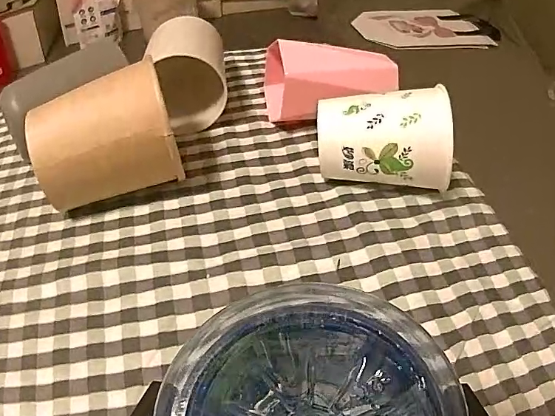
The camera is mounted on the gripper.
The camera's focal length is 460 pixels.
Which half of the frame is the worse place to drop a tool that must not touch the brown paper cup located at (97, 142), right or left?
Left.
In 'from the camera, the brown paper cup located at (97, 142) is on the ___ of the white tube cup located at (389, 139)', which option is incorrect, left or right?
Right.
